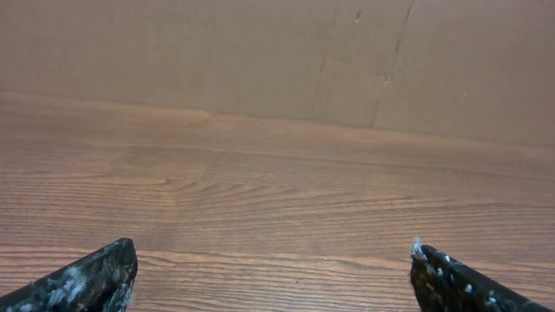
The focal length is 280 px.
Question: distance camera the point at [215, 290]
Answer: 0.260 metres

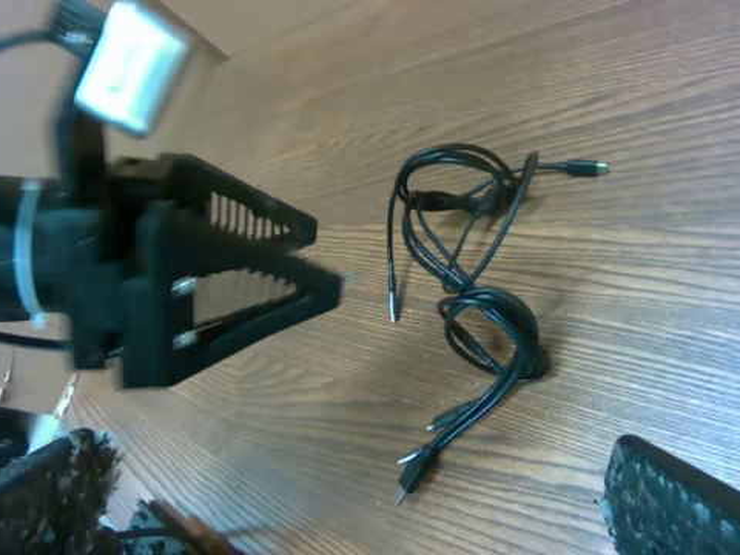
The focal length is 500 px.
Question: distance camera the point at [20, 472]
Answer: 0.072 metres

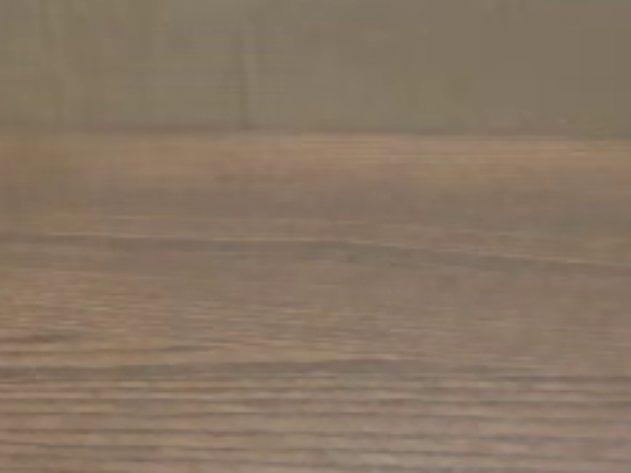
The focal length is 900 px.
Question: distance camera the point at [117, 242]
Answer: 0.523 metres

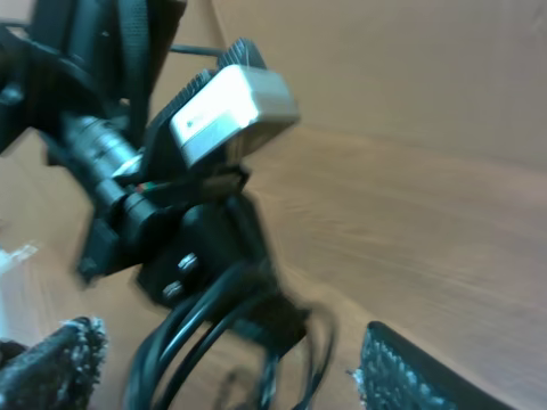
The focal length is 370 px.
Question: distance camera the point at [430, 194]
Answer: 0.642 metres

